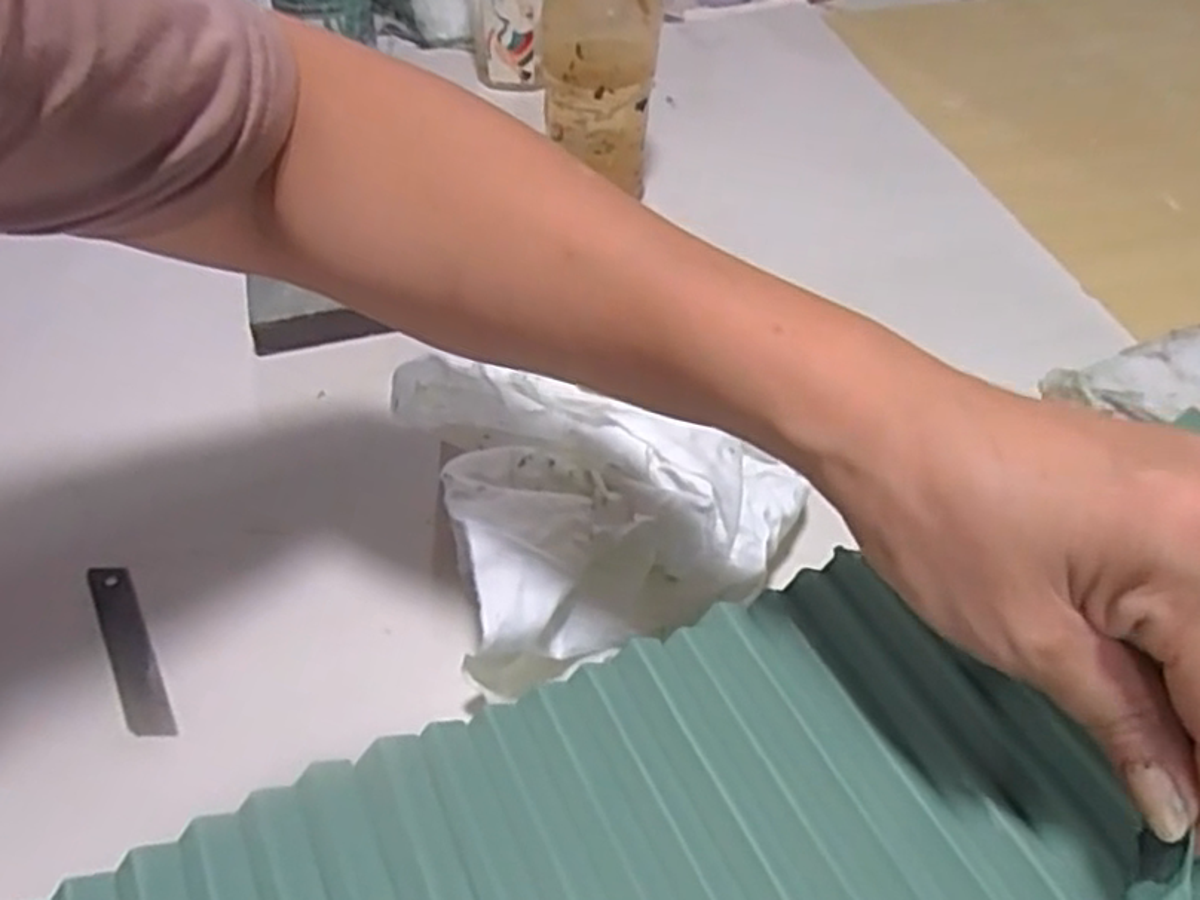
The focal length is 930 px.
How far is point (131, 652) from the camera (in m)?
0.41
